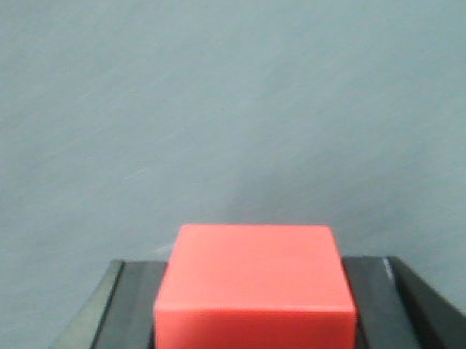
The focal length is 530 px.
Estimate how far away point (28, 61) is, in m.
0.306
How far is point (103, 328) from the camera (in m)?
0.091
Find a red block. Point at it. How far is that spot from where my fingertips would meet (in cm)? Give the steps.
Where the fingertips would meet: pixel (248, 283), depth ≈ 12.0 cm
Red block: pixel (254, 307), depth ≈ 8.6 cm
Forward = object depth - fingertip depth = 8.6 - 12.0 = -3.4 cm
Right of the fingertips ≈ 0.1 cm
Down from the fingertips ≈ -0.5 cm
Distance = √(forward² + right² + down²) = √((-3.4)² + 0.1² + (-0.5)²) = 3.4 cm
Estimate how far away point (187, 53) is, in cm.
30.1
